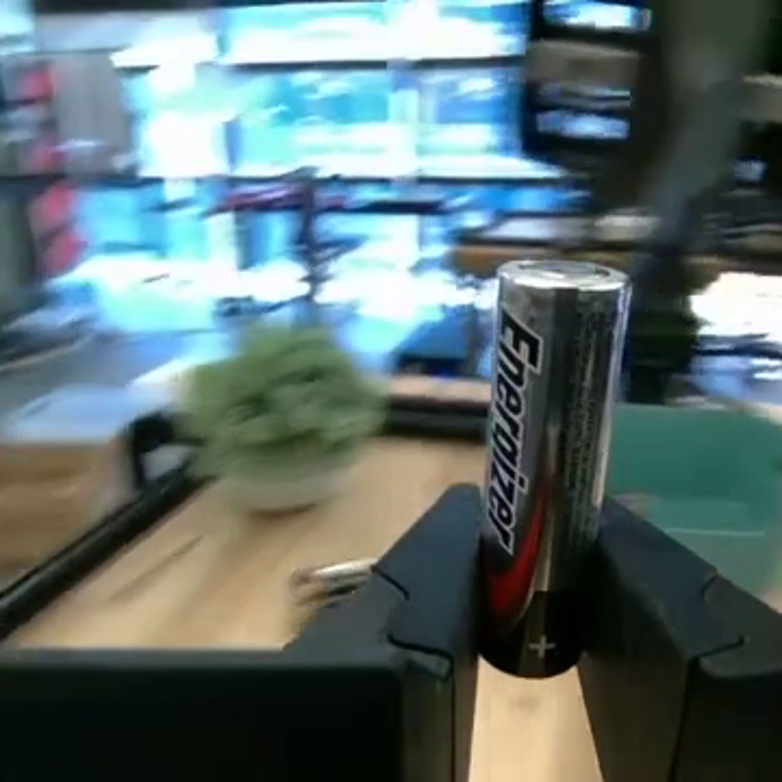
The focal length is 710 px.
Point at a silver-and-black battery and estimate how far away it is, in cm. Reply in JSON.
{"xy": [565, 296], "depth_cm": 6.9}
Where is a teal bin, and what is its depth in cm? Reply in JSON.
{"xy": [720, 470], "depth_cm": 54.9}
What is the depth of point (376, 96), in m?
3.634
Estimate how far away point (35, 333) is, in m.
3.792
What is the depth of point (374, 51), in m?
3.565
